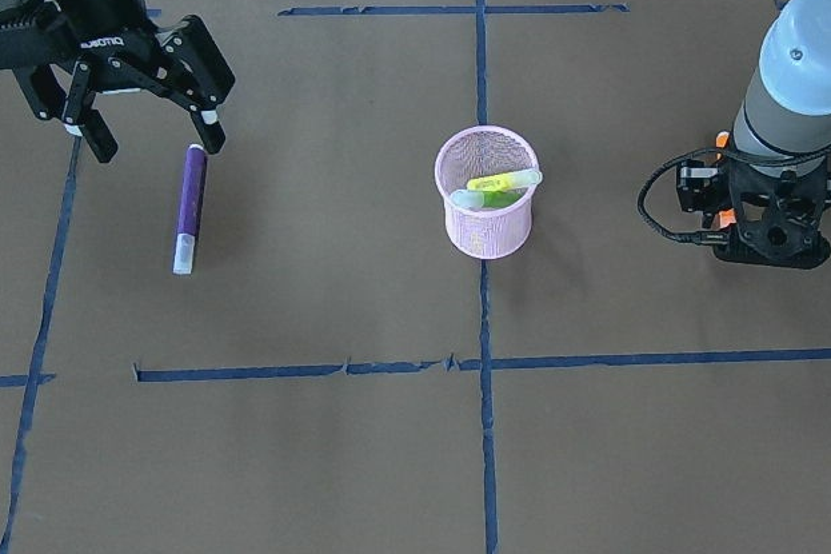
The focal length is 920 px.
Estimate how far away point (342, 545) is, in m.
0.77
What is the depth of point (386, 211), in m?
0.89
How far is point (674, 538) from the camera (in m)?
0.78
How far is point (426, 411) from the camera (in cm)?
81.4
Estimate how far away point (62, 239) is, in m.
0.87
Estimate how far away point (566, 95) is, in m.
0.96
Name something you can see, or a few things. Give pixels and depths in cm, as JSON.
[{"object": "purple highlighter pen", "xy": [192, 191], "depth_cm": 88.1}, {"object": "yellow highlighter pen", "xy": [498, 183], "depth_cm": 83.6}, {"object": "pink mesh pen holder", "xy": [470, 154], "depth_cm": 85.7}]
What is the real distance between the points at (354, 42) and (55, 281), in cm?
37.2
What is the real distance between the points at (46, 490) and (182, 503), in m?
0.11
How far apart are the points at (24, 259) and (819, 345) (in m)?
0.74
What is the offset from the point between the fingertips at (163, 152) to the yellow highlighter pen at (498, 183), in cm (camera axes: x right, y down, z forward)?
25.3, 1.5, 12.1
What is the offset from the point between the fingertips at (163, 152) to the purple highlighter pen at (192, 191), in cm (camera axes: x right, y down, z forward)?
-4.2, 1.9, 16.6
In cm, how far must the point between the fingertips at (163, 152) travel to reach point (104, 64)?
8.6
